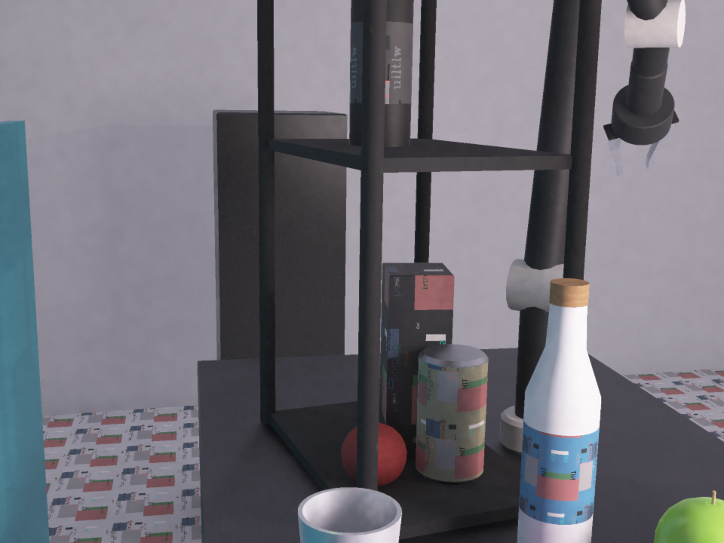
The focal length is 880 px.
From where the camera is, is the surface at (326, 225) the more distant one compared to the bottle @ (560, 427)? (Y/N) Answer: Y
ok so the can @ (451, 413) and the surface at (350, 407), which one is further away from the camera in this shot Answer: The surface at (350, 407)
Based on this photo, what's the distance between the box @ (409, 335) and the can @ (451, 413)? No need to be exact. Answer: About 9 cm
the depth at the box @ (409, 335)? No need to be exact. Answer: About 87 cm
Along the viewing direction, how far away is the surface at (233, 66)? No need to be exact. Answer: About 300 cm
